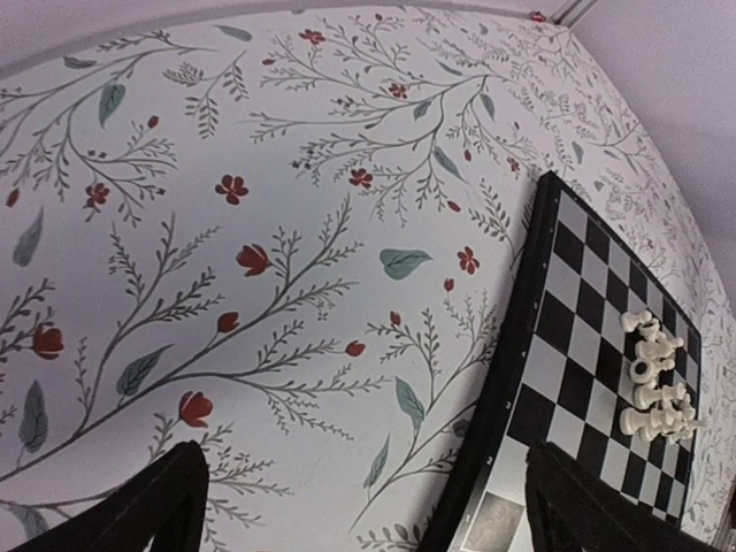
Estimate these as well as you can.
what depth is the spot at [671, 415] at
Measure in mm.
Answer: I'd say 230mm.
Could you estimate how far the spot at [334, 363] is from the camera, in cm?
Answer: About 18.1cm from the camera.
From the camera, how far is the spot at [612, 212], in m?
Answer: 0.332m.
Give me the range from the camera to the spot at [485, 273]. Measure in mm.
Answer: Estimated at 236mm.
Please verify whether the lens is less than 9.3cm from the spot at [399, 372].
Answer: No
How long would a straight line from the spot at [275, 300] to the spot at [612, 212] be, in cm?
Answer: That's roughly 33.2cm.
